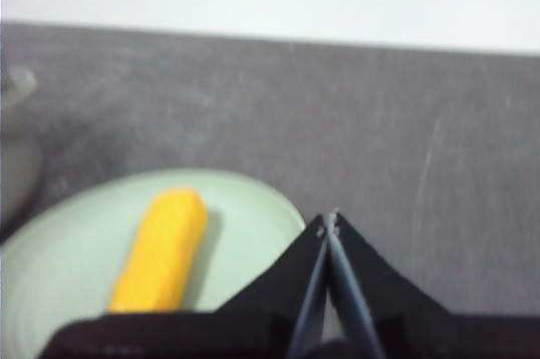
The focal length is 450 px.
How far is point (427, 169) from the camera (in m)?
0.44
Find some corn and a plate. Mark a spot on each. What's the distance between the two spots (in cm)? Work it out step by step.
Corn: at (160, 249), depth ≈ 28.4 cm
Plate: at (61, 270), depth ≈ 31.0 cm
Offset across the image ≈ 8.0 cm
Depth offset = 31.0 - 28.4 = 2.6 cm
Total distance = √(offset across the image² + depth offset²) = √(8.0² + 2.6²) = 8.4 cm
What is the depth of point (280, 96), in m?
0.58
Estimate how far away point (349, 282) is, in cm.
9.2
